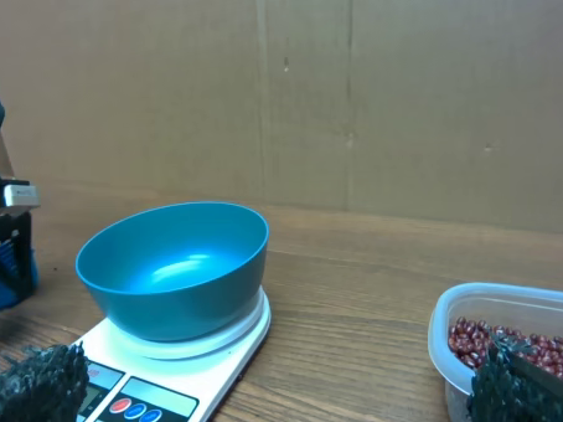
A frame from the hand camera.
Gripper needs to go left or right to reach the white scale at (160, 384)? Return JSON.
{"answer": "left"}
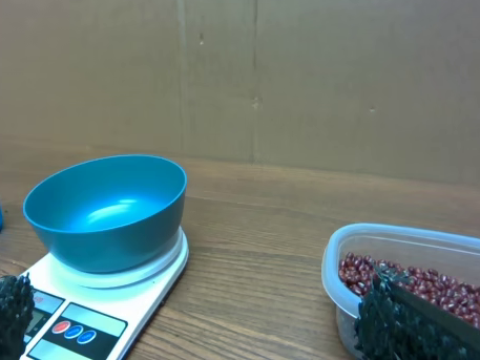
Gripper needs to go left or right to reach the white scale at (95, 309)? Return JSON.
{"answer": "left"}
